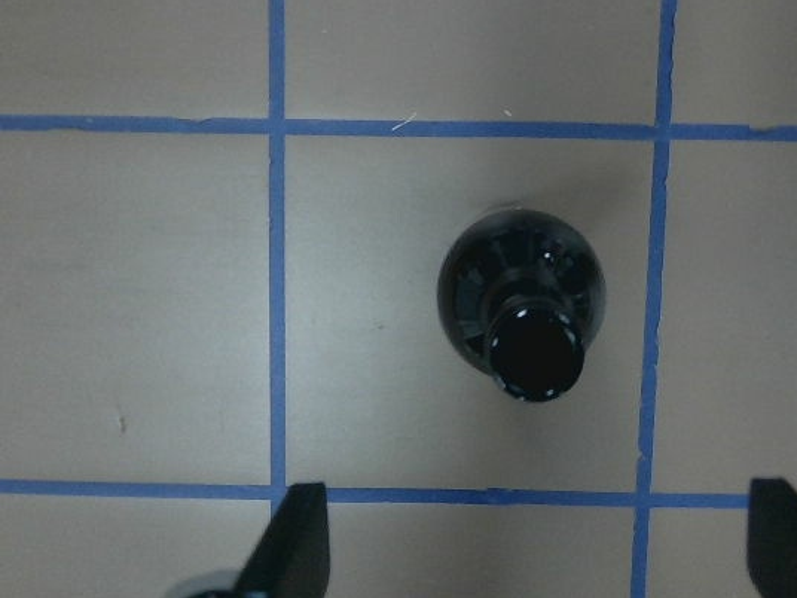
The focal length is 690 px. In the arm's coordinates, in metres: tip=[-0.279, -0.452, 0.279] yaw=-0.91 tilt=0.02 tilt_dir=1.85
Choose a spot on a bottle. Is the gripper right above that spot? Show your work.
Bottle: at (510, 265)
Going straight down, the gripper lands at: (505, 295)
Gap right in the image ≈ -0.002 m
Gap up in the image ≈ 0.040 m
Image right, in the arm's axes = (cos(yaw), sin(yaw)) = (cos(-0.91), sin(-0.91)) = (0.614, -0.790)
Image up, in the arm's axes = (-sin(yaw), cos(yaw)) = (0.790, 0.614)
Move = gap right × image right + gap up × image up = -0.002 × (0.614, -0.790) + 0.040 × (0.790, 0.614) = (0.030, 0.026) m
Target = tip + move = (-0.279, -0.452) + (0.030, 0.026) = (-0.249, -0.426) m
Distance to move = √(0.030² + 0.026²) = 0.040 m
Lined up (within 0.02 m)? 0.040 ≥ 0.02, so no
